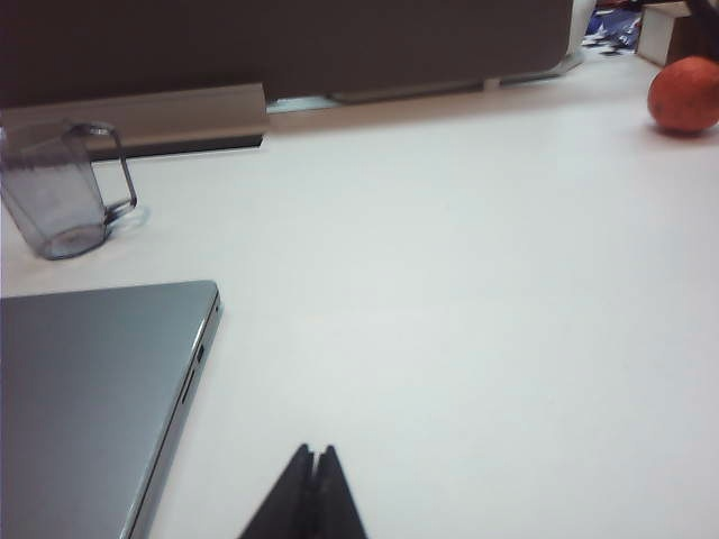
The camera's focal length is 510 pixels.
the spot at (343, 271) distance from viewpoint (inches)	15.4
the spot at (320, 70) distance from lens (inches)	27.5
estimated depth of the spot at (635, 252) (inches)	14.8
